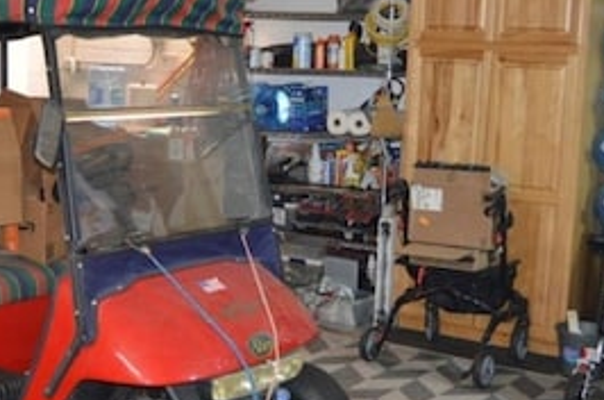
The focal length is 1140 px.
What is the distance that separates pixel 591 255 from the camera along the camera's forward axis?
6.82m

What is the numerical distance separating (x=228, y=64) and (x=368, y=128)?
284 cm

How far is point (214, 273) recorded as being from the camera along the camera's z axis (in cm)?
426

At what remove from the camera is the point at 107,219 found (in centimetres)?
404

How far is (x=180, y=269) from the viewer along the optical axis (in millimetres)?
4179

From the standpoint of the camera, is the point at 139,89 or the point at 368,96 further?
the point at 368,96

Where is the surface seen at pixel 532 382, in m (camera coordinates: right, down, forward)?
(1.22, 0.98, 6.28)

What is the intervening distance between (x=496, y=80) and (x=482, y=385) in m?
1.75

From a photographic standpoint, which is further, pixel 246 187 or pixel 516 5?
pixel 516 5

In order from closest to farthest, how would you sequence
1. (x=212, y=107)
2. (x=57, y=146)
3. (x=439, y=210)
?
(x=57, y=146) < (x=212, y=107) < (x=439, y=210)

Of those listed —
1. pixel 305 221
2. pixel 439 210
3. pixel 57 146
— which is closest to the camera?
pixel 57 146

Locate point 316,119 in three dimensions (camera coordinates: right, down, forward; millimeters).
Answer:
(91, -532, 7546)

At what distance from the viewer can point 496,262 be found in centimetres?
629

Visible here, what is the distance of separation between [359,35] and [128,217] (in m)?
3.60

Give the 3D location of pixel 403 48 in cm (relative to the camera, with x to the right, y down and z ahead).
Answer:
(61, -93, 714)

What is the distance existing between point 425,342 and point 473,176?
114cm

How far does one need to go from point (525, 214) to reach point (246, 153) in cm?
258

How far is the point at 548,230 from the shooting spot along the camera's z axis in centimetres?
660

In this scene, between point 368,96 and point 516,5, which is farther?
point 368,96

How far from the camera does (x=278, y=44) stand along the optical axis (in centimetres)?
794

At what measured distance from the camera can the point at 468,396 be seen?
5967mm

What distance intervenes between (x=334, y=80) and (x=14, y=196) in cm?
348

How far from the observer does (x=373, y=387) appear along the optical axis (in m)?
6.03
